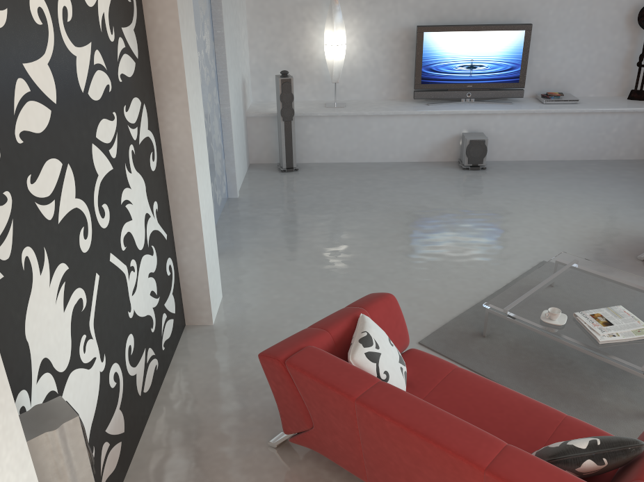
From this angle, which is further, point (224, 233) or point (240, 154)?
point (240, 154)

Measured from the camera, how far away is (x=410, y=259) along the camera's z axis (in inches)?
209

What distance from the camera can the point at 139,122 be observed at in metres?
3.44

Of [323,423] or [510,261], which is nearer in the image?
[323,423]

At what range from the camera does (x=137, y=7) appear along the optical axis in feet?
11.2

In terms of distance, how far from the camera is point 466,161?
24.2 feet

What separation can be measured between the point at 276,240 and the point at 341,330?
268 centimetres

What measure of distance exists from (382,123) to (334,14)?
1.38m

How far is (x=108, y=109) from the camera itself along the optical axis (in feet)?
9.77

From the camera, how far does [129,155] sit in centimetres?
326

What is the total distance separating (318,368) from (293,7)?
19.3 feet

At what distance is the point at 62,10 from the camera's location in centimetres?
249

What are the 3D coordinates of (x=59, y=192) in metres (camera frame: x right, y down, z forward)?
(-1.04, -0.19, 2.44)

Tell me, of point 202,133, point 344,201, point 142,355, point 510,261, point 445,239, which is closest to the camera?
point 142,355

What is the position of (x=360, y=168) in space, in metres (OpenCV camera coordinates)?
(0.47, -0.89, 7.54)

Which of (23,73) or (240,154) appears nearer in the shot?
(23,73)

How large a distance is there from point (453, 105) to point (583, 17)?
1862 millimetres

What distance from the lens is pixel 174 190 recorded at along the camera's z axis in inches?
157

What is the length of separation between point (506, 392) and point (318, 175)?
4607 mm

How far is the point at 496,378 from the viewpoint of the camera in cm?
382

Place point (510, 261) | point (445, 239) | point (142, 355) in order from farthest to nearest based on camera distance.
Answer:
1. point (445, 239)
2. point (510, 261)
3. point (142, 355)

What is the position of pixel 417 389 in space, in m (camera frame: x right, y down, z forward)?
(0.49, 0.76, 3.15)

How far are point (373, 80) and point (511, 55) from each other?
5.58 feet
